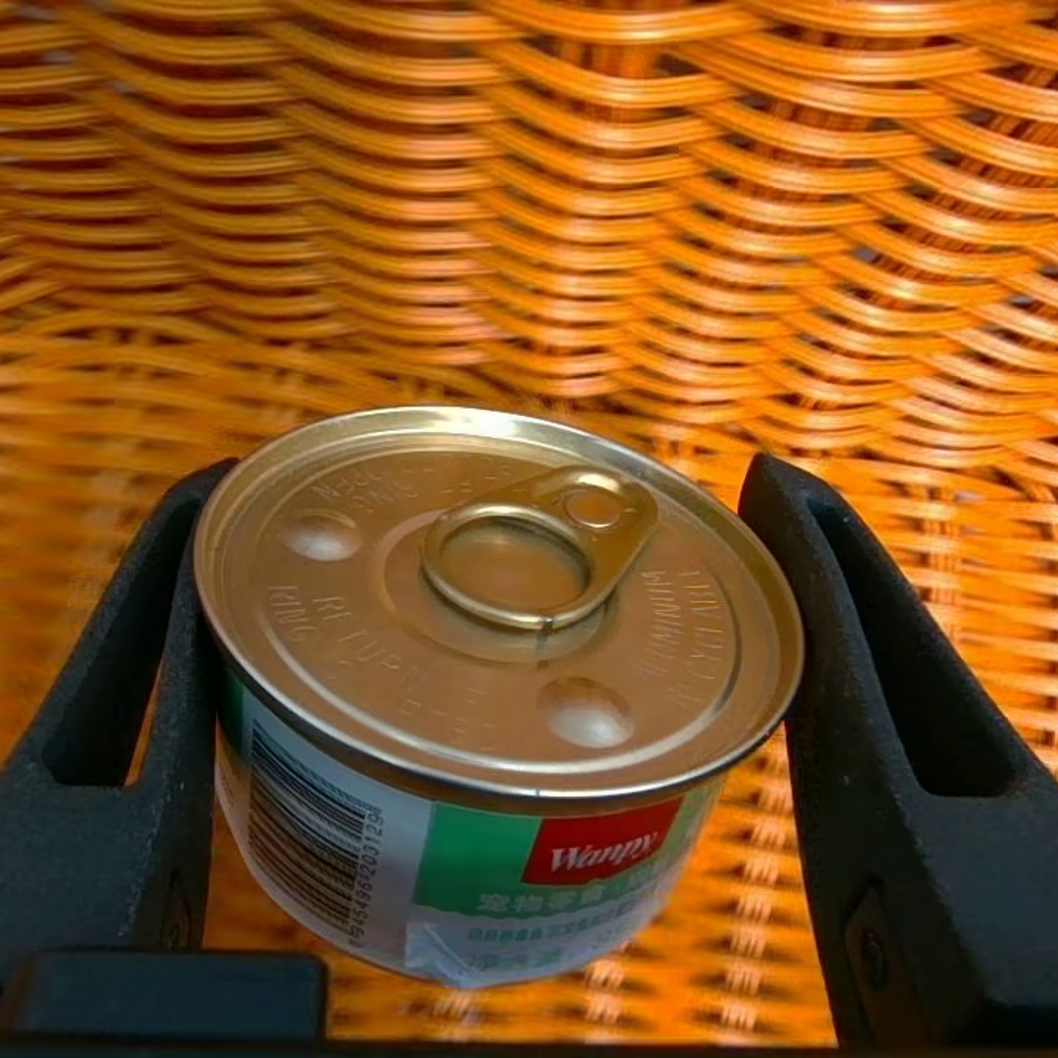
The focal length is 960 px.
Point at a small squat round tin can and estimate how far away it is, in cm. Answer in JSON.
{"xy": [504, 619], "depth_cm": 9.3}
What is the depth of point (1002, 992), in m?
0.064
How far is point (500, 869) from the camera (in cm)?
8.7
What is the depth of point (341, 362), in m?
0.160
